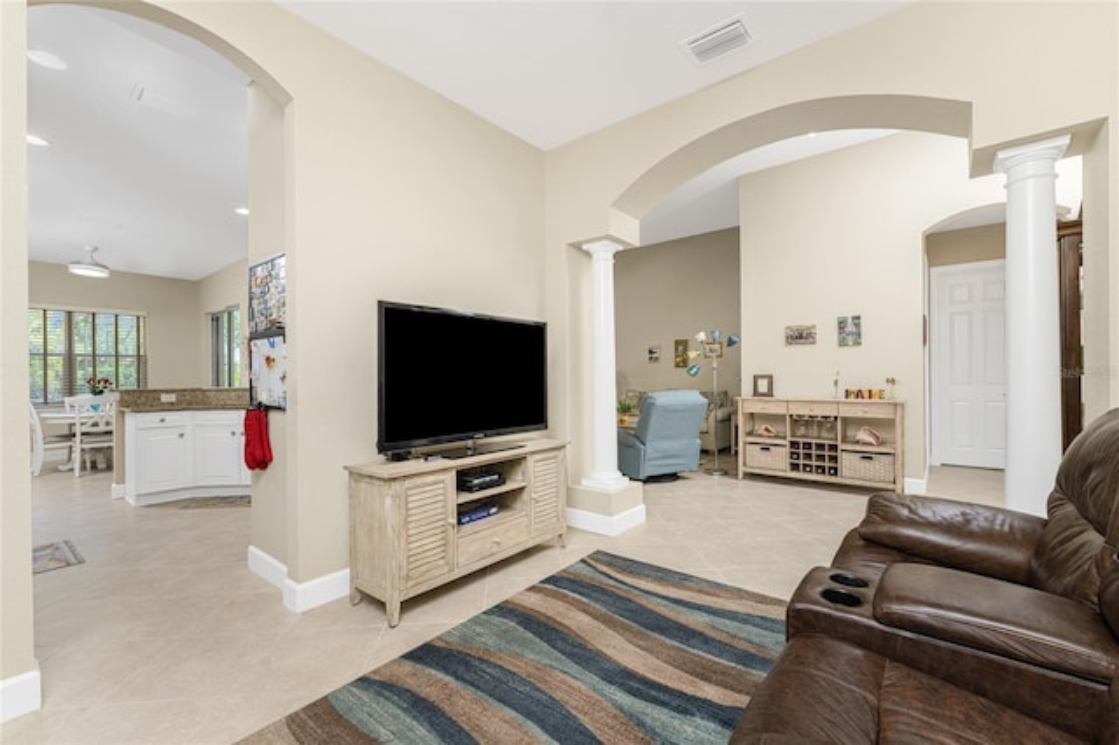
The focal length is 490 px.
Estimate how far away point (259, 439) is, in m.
2.705
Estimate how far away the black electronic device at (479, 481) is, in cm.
279.3
